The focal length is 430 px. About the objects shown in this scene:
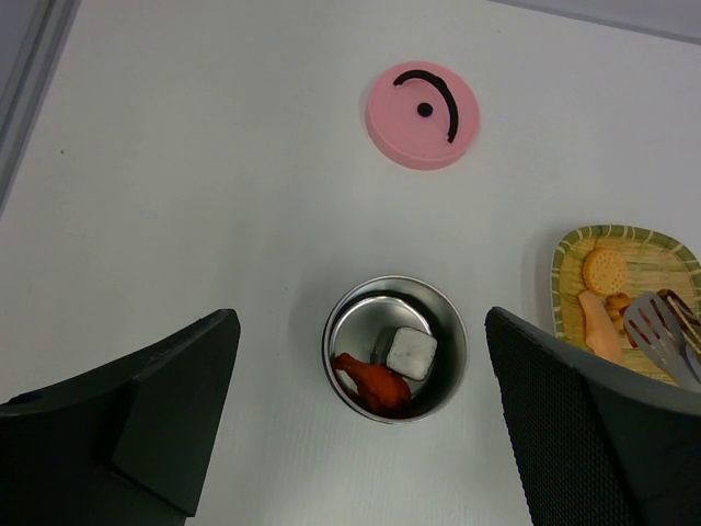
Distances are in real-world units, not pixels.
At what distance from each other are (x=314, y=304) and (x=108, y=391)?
32.6cm

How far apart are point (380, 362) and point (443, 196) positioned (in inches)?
7.33

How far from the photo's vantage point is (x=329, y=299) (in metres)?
0.407

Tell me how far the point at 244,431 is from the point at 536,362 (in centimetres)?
32.1

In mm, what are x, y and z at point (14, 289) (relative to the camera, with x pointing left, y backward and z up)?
(302, -374, -23)

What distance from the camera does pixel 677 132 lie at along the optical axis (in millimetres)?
514

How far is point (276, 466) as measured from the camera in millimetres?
364

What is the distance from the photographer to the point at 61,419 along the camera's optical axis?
0.210 ft

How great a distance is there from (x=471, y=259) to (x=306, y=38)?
0.308 meters

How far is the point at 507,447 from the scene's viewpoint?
393mm

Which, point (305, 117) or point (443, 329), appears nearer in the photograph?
point (443, 329)

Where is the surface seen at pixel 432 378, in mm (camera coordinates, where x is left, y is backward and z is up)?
(-68, -381, -102)

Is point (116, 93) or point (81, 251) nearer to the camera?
point (81, 251)

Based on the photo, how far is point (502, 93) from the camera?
1.626ft

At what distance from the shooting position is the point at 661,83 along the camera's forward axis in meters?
0.531

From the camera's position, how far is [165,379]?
0.316 ft

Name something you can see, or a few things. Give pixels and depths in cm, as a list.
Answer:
- lunch box (395, 347): 37.4 cm

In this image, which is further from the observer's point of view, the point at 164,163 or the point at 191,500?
the point at 164,163
